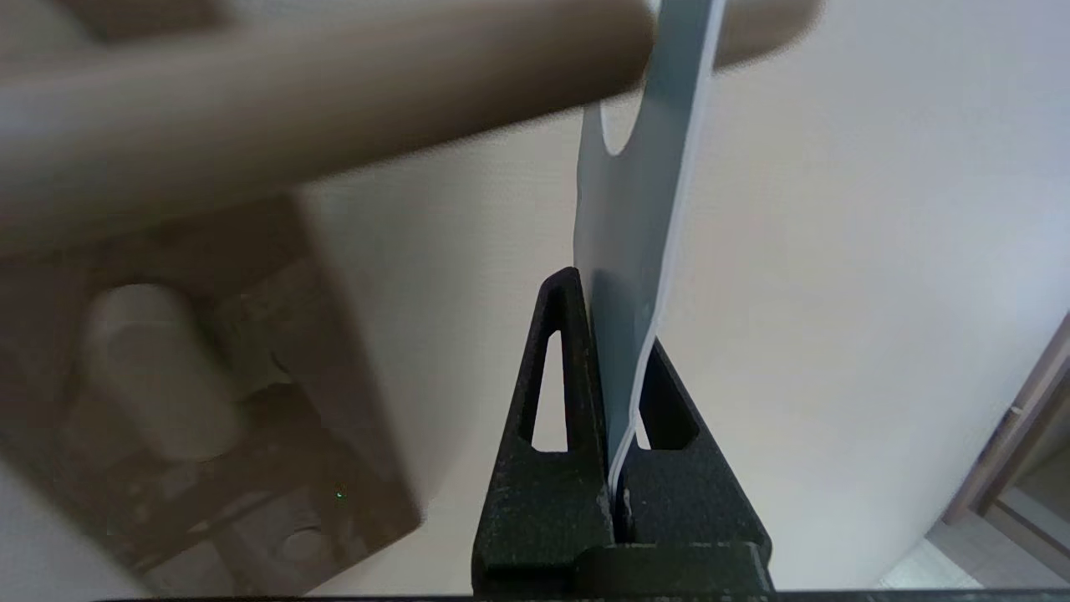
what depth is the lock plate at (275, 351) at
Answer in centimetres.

approx. 13.1 centimetres

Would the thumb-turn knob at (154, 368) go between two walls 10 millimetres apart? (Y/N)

N

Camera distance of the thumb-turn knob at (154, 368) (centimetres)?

approx. 11.6 centimetres

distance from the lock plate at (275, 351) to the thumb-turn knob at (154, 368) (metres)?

approx. 0.024 metres

